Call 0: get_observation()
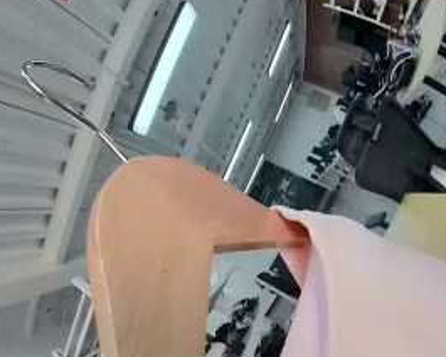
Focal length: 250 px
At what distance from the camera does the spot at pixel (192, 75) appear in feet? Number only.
10.6
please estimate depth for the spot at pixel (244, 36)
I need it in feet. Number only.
13.2
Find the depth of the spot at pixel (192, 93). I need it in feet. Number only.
11.2
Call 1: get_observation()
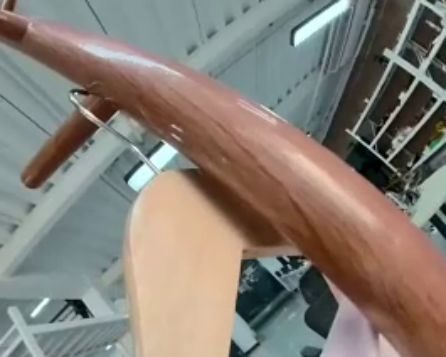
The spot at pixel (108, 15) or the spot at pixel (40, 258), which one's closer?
spot at pixel (108, 15)
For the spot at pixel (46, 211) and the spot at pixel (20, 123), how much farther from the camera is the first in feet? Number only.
1.3
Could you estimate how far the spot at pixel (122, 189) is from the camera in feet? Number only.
8.2
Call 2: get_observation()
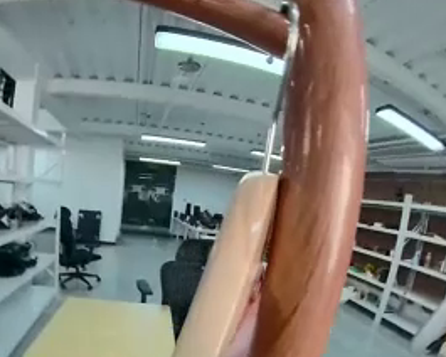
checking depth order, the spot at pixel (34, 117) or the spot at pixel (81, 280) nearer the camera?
spot at pixel (34, 117)
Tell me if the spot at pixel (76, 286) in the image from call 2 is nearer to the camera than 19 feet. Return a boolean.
True
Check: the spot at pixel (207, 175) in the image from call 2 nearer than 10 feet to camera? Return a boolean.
False
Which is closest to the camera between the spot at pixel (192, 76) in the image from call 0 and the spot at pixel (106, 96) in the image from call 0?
spot at pixel (106, 96) in the image from call 0
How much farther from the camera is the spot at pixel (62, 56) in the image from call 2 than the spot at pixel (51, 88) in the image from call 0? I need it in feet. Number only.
3.1
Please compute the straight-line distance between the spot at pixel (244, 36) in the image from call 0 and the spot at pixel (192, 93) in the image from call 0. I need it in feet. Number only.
4.8
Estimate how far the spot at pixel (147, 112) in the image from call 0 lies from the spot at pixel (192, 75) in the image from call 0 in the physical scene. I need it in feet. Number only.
4.7
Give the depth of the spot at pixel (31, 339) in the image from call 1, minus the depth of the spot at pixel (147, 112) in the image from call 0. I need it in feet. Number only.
-4.1
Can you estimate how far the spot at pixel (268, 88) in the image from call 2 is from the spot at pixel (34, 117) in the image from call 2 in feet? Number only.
9.1
